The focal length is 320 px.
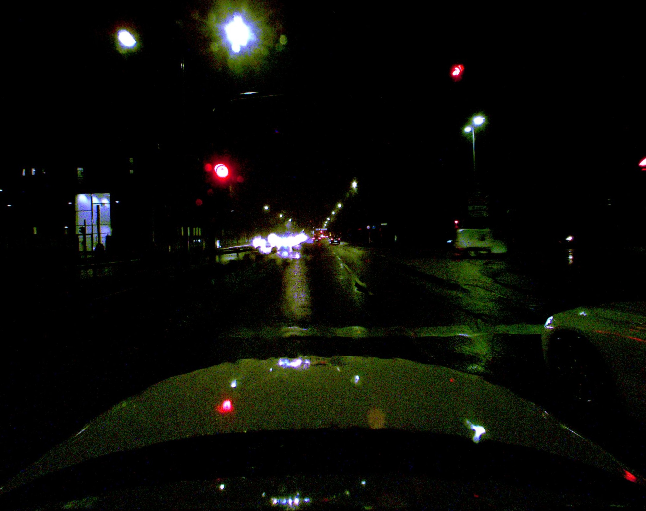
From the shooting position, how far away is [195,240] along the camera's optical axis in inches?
2407

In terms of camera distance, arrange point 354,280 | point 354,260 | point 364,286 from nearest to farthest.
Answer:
point 364,286
point 354,280
point 354,260

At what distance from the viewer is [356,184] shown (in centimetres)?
5819

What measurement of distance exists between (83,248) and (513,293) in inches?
1233

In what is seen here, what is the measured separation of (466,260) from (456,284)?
28.6 ft

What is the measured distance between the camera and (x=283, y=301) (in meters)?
7.86

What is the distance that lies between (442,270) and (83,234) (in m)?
28.6

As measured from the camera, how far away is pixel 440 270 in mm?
13623

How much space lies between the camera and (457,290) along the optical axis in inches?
346

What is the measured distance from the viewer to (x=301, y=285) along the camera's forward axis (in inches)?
397

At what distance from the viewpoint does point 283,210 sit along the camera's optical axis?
45.3 meters

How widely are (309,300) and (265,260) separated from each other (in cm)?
900

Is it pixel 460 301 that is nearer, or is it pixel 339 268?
pixel 460 301

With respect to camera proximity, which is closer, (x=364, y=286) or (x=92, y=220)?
(x=364, y=286)

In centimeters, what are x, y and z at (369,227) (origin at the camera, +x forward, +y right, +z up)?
(5287, 773, 467)

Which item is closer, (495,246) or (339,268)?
(339,268)

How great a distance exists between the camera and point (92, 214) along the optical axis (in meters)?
27.7

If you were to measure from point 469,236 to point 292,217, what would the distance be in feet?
85.6

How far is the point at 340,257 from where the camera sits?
69.0 ft

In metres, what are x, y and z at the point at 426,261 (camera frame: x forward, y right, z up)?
(17.70, 5.70, -0.30)

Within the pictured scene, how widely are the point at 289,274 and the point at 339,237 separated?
44.8 meters

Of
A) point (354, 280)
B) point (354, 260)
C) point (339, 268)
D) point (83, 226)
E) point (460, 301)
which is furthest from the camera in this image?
point (83, 226)

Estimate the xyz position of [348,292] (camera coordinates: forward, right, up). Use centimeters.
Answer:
(872, 70, -99)
